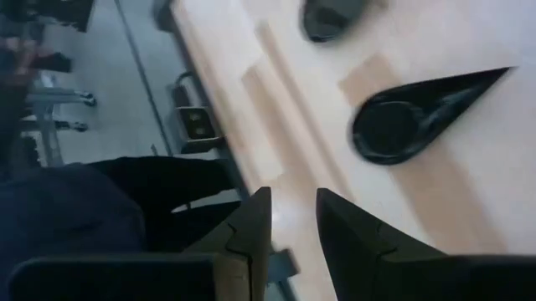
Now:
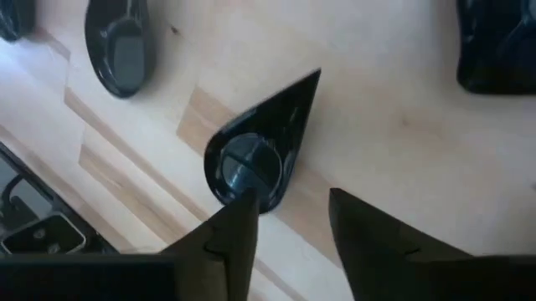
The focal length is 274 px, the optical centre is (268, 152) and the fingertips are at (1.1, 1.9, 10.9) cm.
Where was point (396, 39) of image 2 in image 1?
out of view
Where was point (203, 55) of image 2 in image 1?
[397, 31]
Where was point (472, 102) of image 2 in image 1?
out of view
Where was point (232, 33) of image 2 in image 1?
[434, 21]
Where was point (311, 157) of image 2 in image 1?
[450, 138]
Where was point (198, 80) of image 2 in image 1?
[380, 48]
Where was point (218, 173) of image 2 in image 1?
[357, 126]
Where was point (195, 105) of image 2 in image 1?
[368, 66]
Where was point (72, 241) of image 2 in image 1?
[210, 132]
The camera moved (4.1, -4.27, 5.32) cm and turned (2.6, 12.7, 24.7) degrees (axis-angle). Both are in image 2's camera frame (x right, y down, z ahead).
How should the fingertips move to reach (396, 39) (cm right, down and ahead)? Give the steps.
Same point in image 1: out of view, so can't triangulate
Depth ≈ 10.8 cm
Right of the camera = (x − centre x) × depth ÷ focal length = (396 − 268) × 10.8 ÷ 274 = 5.0 cm
Down from the camera = (y − centre y) × depth ÷ focal length = (39 − 152) × 10.8 ÷ 274 = -4.5 cm
From the fingertips = (right, down, depth) − fingertips = (5.0, -4.5, 10.8) − (1.1, 1.9, 10.9) = (3.9, -6.4, -0.1) cm
Between the fingers? no
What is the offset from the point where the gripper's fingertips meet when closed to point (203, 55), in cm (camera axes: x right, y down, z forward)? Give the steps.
Same point in image 1: (397, 31)
Lens distortion: small
Corrected for the turn = (397, 31) rotated by (-2.6, -12.7, -24.7) degrees = (275, 24)
Shift in x = 275 − 203 = 72 px
Pixels from centre = 275 − 268 = 7 px
Depth = (focal length × move right − pixels from centre × move ahead) ÷ shift = (274 × 4.1 − 7 × 5.32) ÷ 72 = (1123.4 − 37.24) ÷ 72 = 1086.16 ÷ 72 = 15.1 cm
Right of the camera = (x − centre x) × depth ÷ focal length = (203 − 268) × 15.1 ÷ 274 = -3.6 cm
Down from the camera = (y − centre y) × depth ÷ focal length = (55 − 152) × 15.1 ÷ 274 = -5.3 cm
From the fingertips = (right, down, depth) − fingertips = (-3.6, -5.3, 15.1) − (1.1, 1.9, 10.9) = (-4.7, -7.2, 4.2) cm
Between the fingers? no
